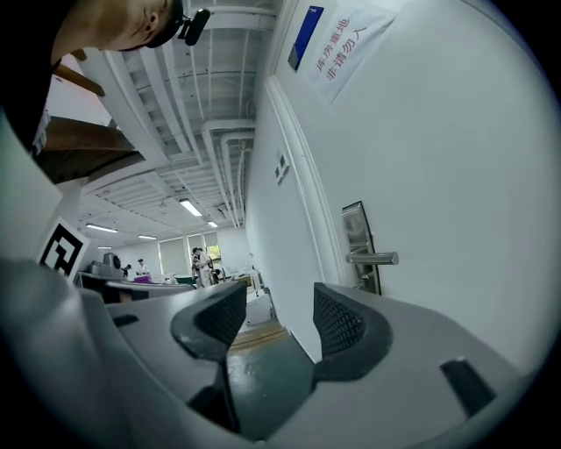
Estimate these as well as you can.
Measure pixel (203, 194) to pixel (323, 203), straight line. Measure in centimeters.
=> Just about 292.4 centimeters.
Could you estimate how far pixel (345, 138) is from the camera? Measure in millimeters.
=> Around 288 millimeters.
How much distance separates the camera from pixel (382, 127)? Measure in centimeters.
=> Approximately 19.2 centimeters.
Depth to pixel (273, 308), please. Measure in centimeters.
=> I'd say 201.2 centimeters.
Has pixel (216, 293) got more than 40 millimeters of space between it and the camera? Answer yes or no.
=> Yes
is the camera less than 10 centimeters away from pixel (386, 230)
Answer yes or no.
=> No
